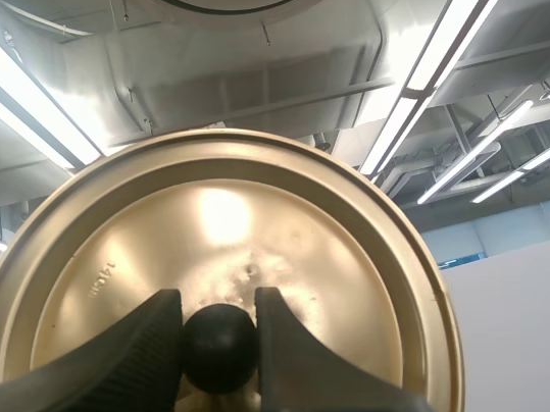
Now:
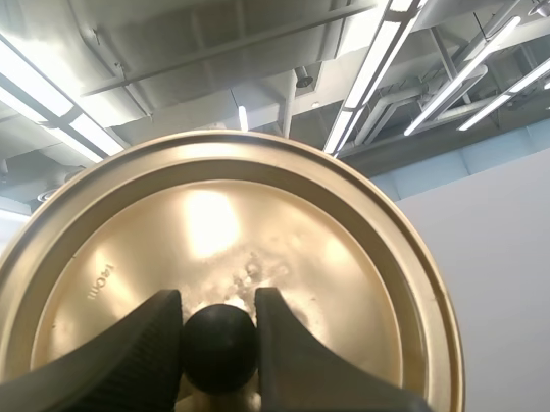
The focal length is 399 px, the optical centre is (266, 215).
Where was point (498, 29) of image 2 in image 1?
[511, 110]
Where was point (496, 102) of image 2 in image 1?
[509, 177]
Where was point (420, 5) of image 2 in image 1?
[437, 85]
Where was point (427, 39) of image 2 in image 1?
[442, 115]
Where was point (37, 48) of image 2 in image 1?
[74, 101]
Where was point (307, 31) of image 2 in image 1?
[327, 101]
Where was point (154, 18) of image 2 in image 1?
[185, 82]
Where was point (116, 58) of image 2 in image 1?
[146, 115]
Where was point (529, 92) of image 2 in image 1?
[542, 170]
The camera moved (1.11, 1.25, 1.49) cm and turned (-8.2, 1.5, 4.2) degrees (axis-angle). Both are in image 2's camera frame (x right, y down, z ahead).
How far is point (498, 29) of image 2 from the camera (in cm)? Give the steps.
Same point in image 1: (511, 110)
Lens distortion: small
With the camera's turn undone = (511, 110) rotated by (8.2, -1.5, -4.2) degrees = (499, 30)
Disparity in x = 499 - 498 = 1 px, too small to triangulate
Estimated depth ≈ 310.0 cm
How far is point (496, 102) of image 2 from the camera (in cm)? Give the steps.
Same point in image 1: (509, 177)
Lens distortion: small
With the camera's turn undone = (509, 177) rotated by (8.2, -1.5, -4.2) degrees = (496, 102)
Disparity in x = 496 - 496 = 0 px, too small to triangulate
Estimated depth ≈ 453.8 cm
